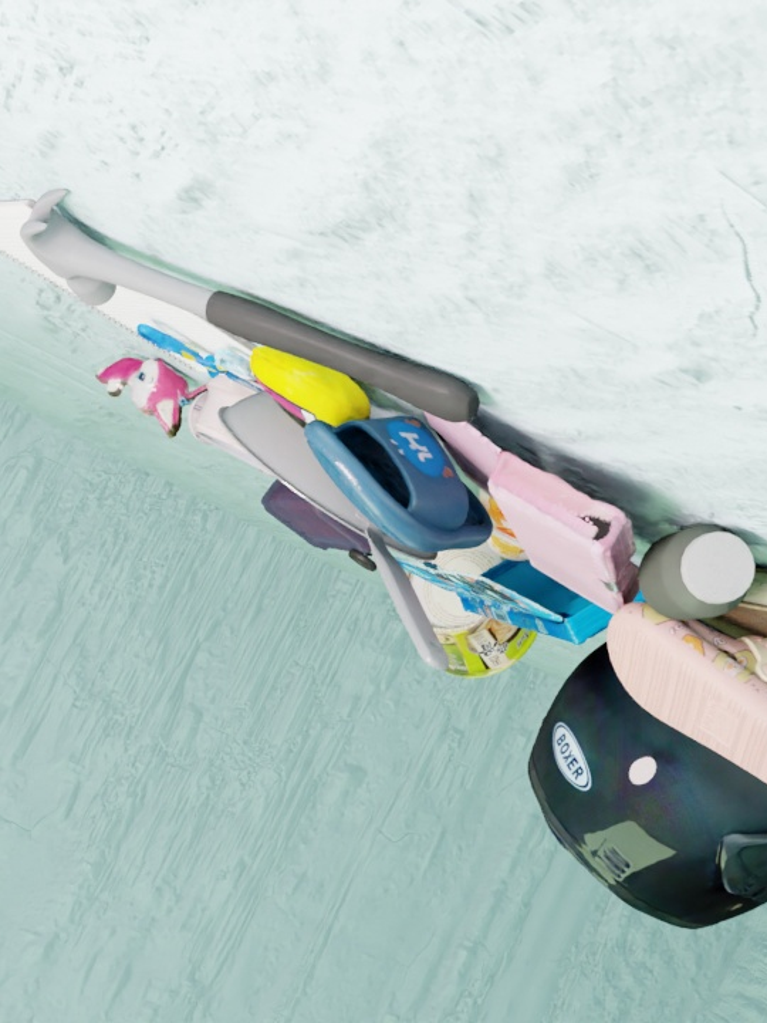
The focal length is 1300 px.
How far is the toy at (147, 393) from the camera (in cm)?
122.8
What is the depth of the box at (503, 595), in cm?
117.9
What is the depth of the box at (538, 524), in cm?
89.7
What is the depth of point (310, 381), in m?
0.882
